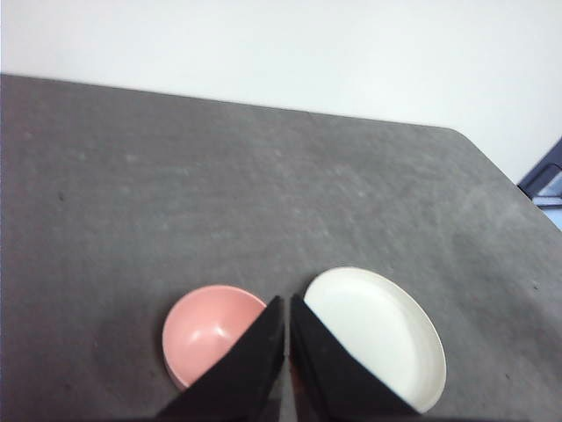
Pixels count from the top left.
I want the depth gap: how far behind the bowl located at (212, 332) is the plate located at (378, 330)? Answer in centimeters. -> 9.7
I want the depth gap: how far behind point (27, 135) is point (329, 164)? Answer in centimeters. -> 24.5
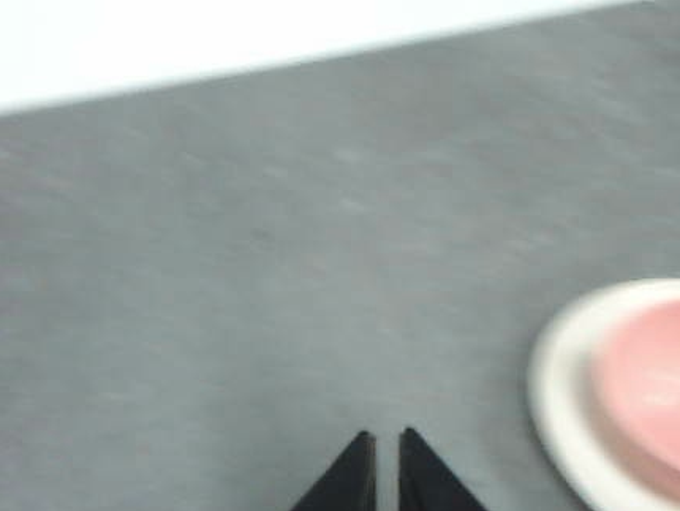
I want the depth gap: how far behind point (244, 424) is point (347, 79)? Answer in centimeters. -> 32.2
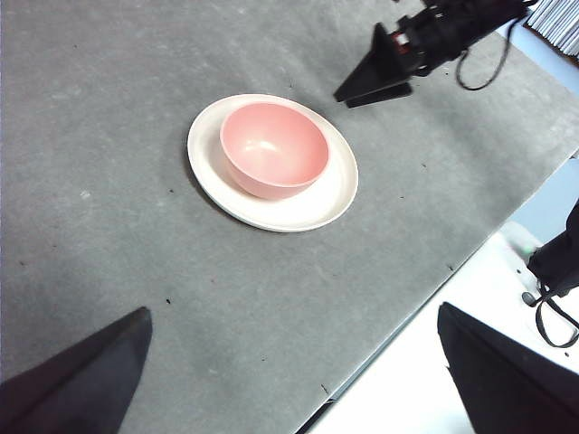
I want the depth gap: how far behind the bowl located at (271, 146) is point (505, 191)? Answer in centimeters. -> 10.5
